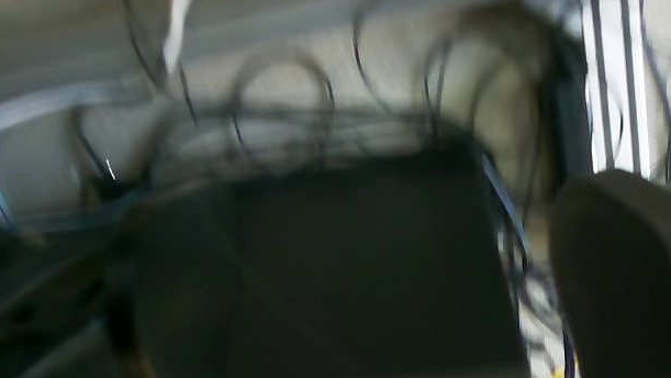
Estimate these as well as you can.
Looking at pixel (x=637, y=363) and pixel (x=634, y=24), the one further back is pixel (x=634, y=24).
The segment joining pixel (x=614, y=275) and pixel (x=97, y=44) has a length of 737 millimeters.
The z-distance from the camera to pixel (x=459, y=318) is 344 millimeters.
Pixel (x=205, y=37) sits 744 millimeters from the camera.
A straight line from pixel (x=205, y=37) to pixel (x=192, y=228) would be 681 millimeters long.
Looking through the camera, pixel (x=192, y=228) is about 98 millimeters away.
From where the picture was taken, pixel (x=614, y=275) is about 82 millimeters away.
